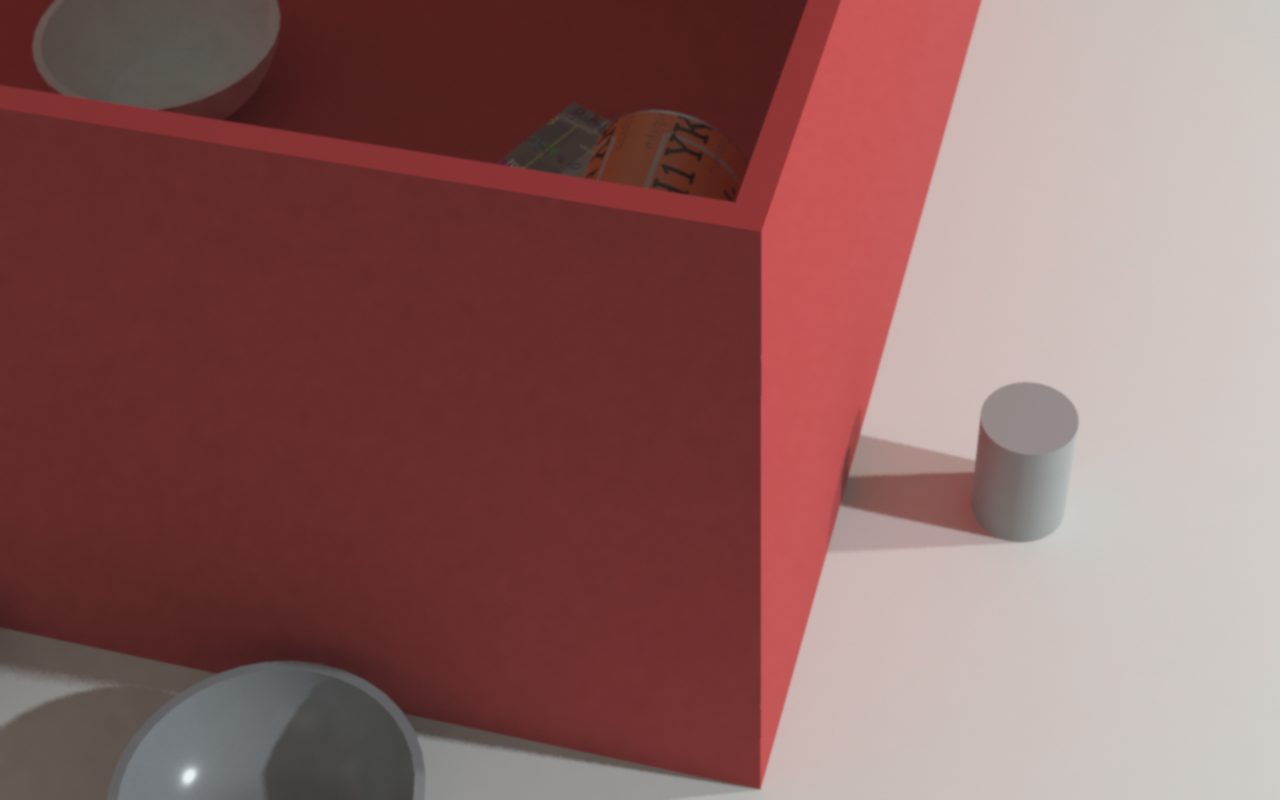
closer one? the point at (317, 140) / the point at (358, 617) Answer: point at (317, 140)
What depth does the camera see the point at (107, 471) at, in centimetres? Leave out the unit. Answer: 62.8
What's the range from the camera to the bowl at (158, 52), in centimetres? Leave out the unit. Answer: 87.8
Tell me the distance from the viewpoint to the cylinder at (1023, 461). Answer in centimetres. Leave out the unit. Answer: 68.5
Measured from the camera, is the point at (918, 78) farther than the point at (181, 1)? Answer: No.
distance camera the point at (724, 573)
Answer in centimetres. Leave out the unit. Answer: 58.6
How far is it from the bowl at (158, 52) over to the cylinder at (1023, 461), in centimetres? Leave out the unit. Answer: 38.6
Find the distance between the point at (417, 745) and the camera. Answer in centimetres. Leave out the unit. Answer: 63.8
